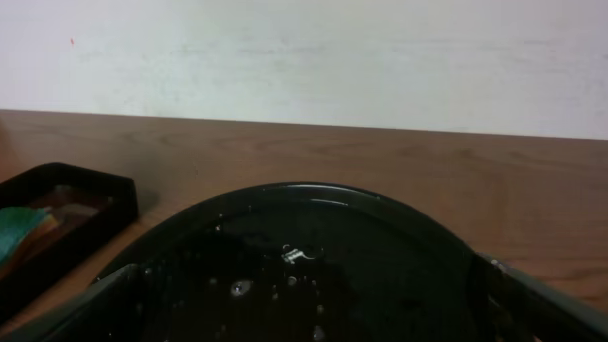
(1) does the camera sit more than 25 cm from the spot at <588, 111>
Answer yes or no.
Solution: yes
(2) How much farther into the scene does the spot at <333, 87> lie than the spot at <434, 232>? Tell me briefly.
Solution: 26.1 cm farther.
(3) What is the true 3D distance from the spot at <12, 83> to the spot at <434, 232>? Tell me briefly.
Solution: Close to 100.9 cm.
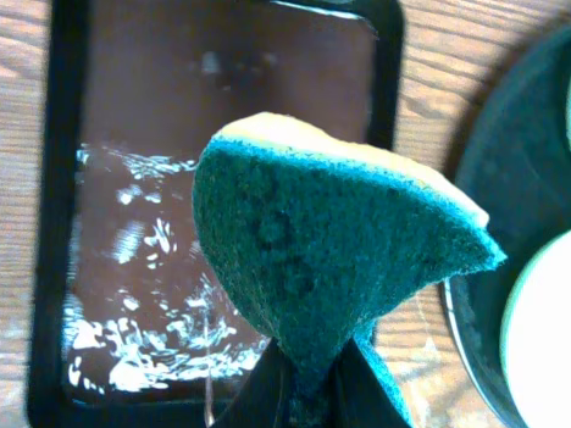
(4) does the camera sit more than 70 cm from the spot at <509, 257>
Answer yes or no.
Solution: no
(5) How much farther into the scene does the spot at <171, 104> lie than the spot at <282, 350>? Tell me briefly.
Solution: 16.5 cm farther.
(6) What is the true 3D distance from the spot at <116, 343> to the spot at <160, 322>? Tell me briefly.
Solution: Close to 2.8 cm.
